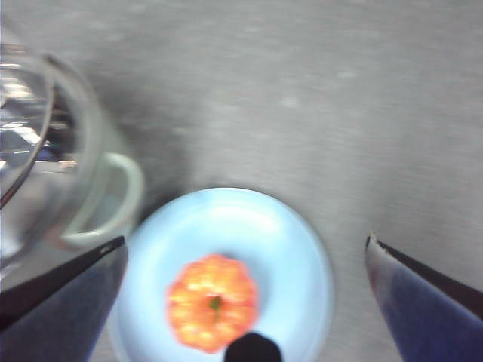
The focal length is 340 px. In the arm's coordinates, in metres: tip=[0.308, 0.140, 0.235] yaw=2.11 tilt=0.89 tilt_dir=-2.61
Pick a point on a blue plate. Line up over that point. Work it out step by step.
Blue plate: pixel (240, 224)
Going straight down, the gripper lands at: (242, 312)
Offset right in the picture ≈ -0.003 m
Offset up in the picture ≈ 0.094 m
Picture right, in the arm's axes = (cos(yaw), sin(yaw)) = (cos(2.11), sin(2.11)) = (-0.513, 0.858)
Picture up, in the arm's axes = (-sin(yaw), cos(yaw)) = (-0.858, -0.513)
Move = offset right * picture right + offset up * picture up = -0.003 * (-0.513, 0.858) + 0.094 * (-0.858, -0.513) = (-0.079, -0.051) m
New position = tip + move = (0.308, 0.140) + (-0.079, -0.051) = (0.229, 0.089) m
Length of the move = sqrt((-0.079)^2 + (-0.051)^2) = 0.094 m
Lined up to begin with (within 0.02 m)? 0.094 >= 0.02, so no
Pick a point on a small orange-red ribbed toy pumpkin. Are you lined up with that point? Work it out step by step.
Small orange-red ribbed toy pumpkin: pixel (212, 297)
Going straight down, the gripper lands at: (242, 312)
Offset right in the picture ≈ -0.025 m
Offset up in the picture ≈ 0.010 m
Picture right, in the arm's axes = (cos(yaw), sin(yaw)) = (cos(2.11), sin(2.11)) = (-0.513, 0.858)
Picture up, in the arm's axes = (-sin(yaw), cos(yaw)) = (-0.858, -0.513)
Move = offset right * picture right + offset up * picture up = -0.025 * (-0.513, 0.858) + 0.010 * (-0.858, -0.513) = (0.004, -0.027) m
New position = tip + move = (0.308, 0.140) + (0.004, -0.027) = (0.312, 0.113) m
Length of the move = sqrt(0.004^2 + (-0.027)^2) = 0.027 m
Lined up (within 0.02 m)? 0.027 >= 0.02, so no
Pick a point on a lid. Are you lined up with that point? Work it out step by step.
Lid: pixel (26, 84)
Going straight down, the gripper lands at: (242, 312)
Offset right in the picture ≈ -0.203 m
Offset up in the picture ≈ 0.188 m
Picture right, in the arm's axes = (cos(yaw), sin(yaw)) = (cos(2.11), sin(2.11)) = (-0.513, 0.858)
Picture up, in the arm's axes = (-sin(yaw), cos(yaw)) = (-0.858, -0.513)
Move = offset right * picture right + offset up * picture up = -0.203 * (-0.513, 0.858) + 0.188 * (-0.858, -0.513) = (-0.057, -0.271) m
New position = tip + move = (0.308, 0.140) + (-0.057, -0.271) = (0.251, -0.131) m
Length of the move = sqrt((-0.057)^2 + (-0.271)^2) = 0.277 m
Lined up (within 0.02 m)? 0.277 >= 0.02, so no
